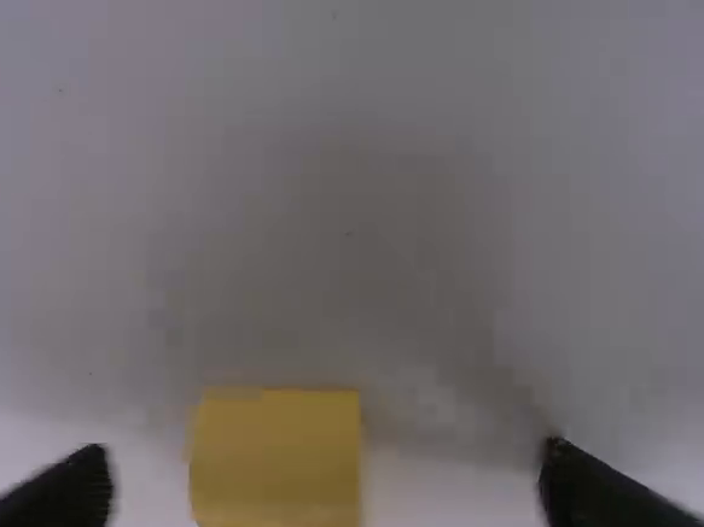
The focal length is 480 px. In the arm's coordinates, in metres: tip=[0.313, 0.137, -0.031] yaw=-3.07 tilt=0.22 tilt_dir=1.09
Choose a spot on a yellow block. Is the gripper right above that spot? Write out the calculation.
Yellow block: at (279, 472)
Where the gripper would land: (324, 468)
Error right in the picture: about -0.008 m
Error up in the picture: about 0.007 m
Picture right, in the arm's axes = (cos(yaw), sin(yaw)) = (cos(-3.07), sin(-3.07)) = (-0.997, -0.072)
Picture up, in the arm's axes = (-sin(yaw), cos(yaw)) = (0.072, -0.997)
Move = error right * picture right + error up * picture up = -0.008 * (-0.997, -0.072) + 0.007 * (0.072, -0.997) = (0.008, -0.006) m
Target = tip + move = (0.313, 0.137) + (0.008, -0.006) = (0.321, 0.131) m
Length of the move = sqrt(0.008^2 + (-0.006)^2) = 0.010 m
Lined up (within 0.02 m)? 0.010 < 0.02, so yes
